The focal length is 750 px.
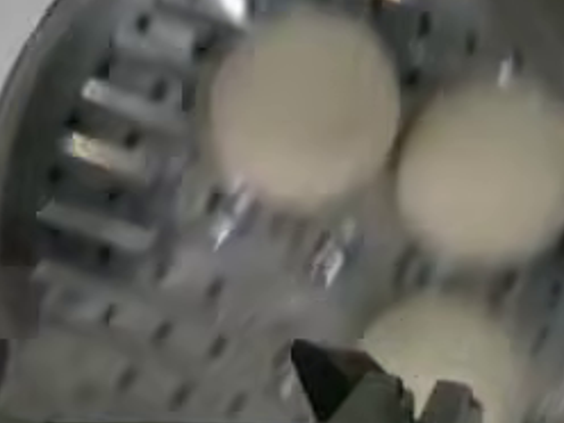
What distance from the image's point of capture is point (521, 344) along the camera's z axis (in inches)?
14.70

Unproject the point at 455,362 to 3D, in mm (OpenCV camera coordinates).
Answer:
(71, 64, 342)

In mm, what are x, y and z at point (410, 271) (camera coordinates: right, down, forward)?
(55, 27, 356)

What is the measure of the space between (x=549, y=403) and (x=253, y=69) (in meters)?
0.204

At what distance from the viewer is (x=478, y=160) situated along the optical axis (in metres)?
0.330

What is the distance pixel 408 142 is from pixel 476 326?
88mm

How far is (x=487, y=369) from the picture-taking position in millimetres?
347

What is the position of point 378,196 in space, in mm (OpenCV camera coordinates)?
(40, -7, 343)

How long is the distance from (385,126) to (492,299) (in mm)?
98

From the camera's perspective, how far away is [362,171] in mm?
333

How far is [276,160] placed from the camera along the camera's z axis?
317mm

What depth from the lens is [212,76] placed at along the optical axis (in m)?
0.308

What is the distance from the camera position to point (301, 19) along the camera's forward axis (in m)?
0.312

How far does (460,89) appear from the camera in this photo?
0.335 m

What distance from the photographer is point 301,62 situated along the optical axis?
313 mm
